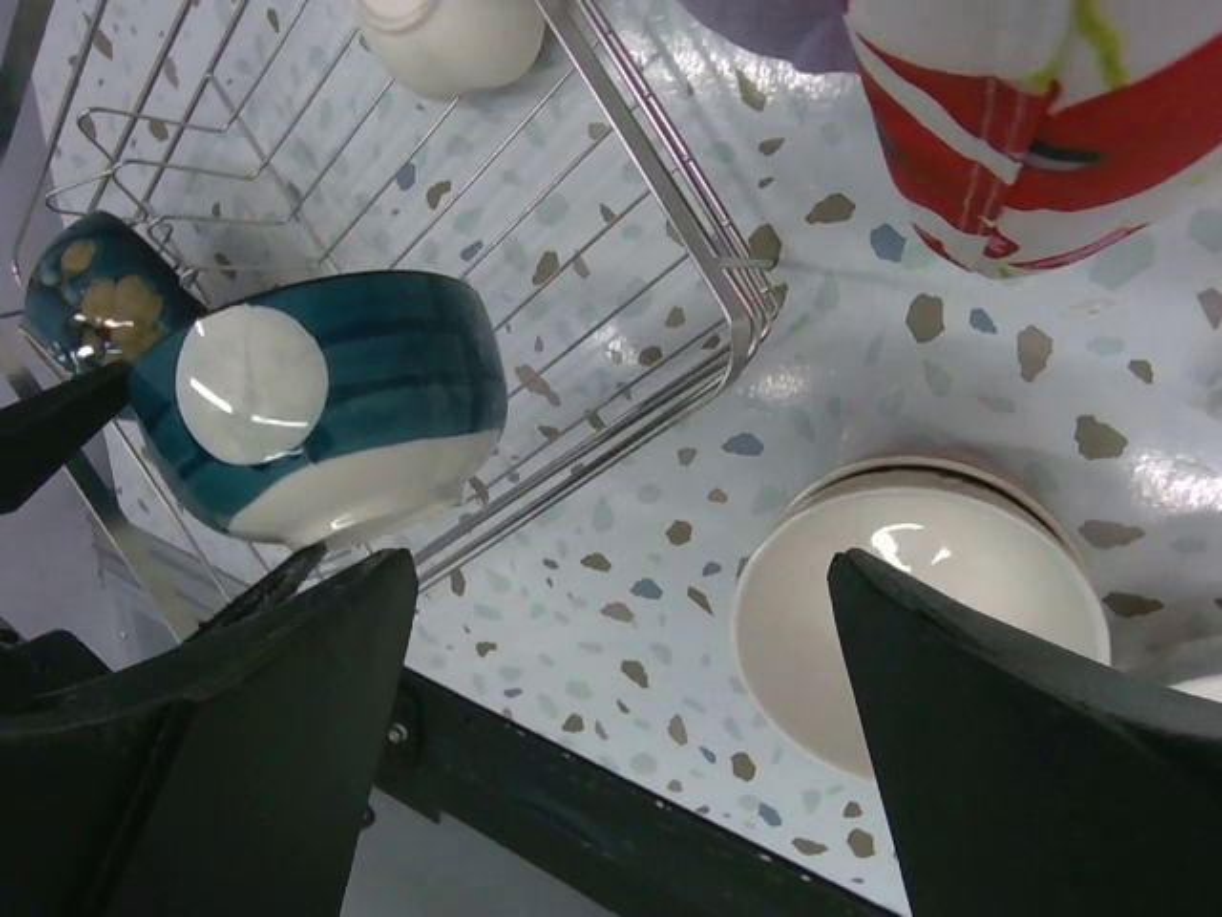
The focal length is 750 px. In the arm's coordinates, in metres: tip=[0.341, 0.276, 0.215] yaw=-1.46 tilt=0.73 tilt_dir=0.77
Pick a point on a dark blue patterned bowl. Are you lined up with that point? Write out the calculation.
Dark blue patterned bowl: pixel (86, 287)
Where the gripper would land, going straight down: (853, 382)
Error right in the picture ~ -0.347 m
Error up in the picture ~ 0.034 m
Picture right, in the arm's axes = (cos(yaw), sin(yaw)) = (cos(-1.46), sin(-1.46)) = (0.111, -0.994)
Picture up, in the arm's axes = (-sin(yaw), cos(yaw)) = (0.994, 0.111)
Move = error right * picture right + error up * picture up = -0.347 * (0.111, -0.994) + 0.034 * (0.994, 0.111) = (-0.005, 0.349) m
Goal = tip + move = (0.341, 0.276) + (-0.005, 0.349) = (0.336, 0.625) m
Length of the move = sqrt((-0.005)**2 + 0.349**2) = 0.349 m
Lined up (within 0.02 m)? 0.349 >= 0.02, so no
